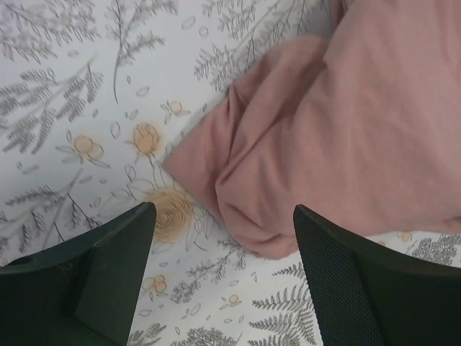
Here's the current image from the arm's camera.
Relative to the gripper, how far over to the left or right is the pink cloth @ (341,127)?
0.066 m right
How far in front of the end effector tip, along its axis, is the pink cloth @ (341,127)?
Roughly 0.039 m
